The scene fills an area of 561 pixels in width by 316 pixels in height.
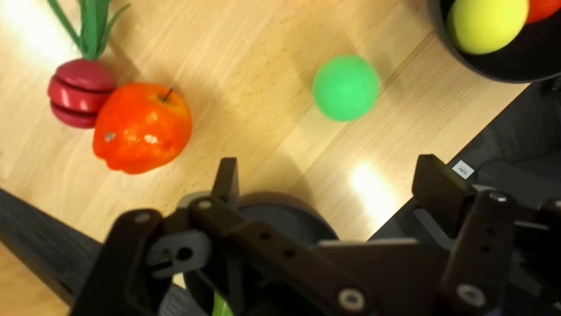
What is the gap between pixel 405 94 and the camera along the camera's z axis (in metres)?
0.335

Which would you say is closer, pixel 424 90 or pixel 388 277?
pixel 388 277

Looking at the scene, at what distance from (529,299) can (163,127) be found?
10.38 inches

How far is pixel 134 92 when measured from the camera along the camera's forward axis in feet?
0.901

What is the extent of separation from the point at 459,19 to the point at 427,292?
0.276 m

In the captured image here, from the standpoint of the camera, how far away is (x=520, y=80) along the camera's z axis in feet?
0.891

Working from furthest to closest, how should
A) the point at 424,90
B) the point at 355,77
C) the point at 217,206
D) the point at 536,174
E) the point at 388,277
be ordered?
the point at 536,174, the point at 424,90, the point at 355,77, the point at 217,206, the point at 388,277

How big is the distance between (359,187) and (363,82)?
0.141m

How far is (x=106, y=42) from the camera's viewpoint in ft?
0.961

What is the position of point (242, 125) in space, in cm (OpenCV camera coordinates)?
(-4.1, -3.6, 34.5)

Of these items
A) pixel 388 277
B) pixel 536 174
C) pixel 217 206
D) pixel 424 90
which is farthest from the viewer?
pixel 536 174

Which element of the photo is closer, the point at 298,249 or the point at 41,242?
the point at 298,249

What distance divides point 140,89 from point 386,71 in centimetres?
23.7

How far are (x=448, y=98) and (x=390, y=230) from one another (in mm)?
1056

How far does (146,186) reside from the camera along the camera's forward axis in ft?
1.204

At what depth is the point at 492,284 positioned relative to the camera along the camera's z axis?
0.070 meters

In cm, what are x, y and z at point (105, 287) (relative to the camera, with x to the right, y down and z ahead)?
(-4.1, 3.0, 7.5)

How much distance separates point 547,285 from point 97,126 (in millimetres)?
302

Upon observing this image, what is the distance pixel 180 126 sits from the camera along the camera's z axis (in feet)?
0.955

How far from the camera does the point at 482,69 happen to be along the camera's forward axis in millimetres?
281

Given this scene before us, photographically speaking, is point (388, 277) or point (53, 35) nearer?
point (388, 277)

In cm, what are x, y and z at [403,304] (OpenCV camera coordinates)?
(2.8, 3.3, 7.3)

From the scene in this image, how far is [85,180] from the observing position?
0.365 m
